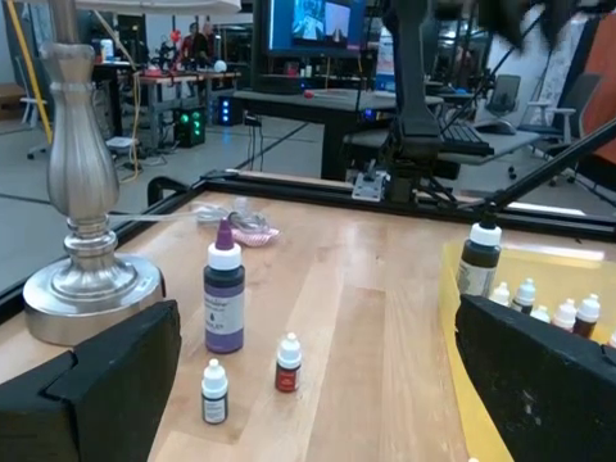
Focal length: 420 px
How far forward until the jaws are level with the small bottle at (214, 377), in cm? ~13.5 centimetres.
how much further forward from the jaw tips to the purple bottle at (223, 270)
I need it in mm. ~205 millimetres.
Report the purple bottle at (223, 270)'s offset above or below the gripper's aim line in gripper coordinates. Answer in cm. 8.4 centimetres down.
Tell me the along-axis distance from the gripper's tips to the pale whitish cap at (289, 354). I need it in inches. ~6.6 inches.
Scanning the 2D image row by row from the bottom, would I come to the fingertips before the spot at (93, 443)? No.
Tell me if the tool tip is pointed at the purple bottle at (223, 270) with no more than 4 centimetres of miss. No.
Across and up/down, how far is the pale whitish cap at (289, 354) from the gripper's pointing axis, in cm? 0.1 centimetres left and 13.6 centimetres down.
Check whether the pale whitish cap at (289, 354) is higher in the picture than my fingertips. No.
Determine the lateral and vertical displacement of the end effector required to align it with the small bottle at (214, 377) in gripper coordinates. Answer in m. 0.053 metres left and 0.132 metres down.
